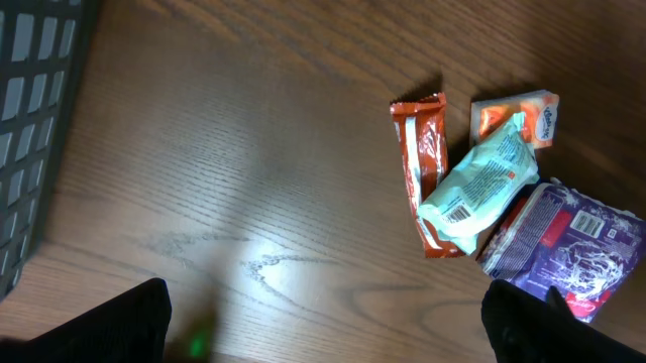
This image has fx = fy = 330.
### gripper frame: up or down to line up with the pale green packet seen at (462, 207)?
Move the gripper down.

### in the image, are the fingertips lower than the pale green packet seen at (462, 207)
Yes.

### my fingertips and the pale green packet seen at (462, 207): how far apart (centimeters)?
It measures 23.1 centimeters.

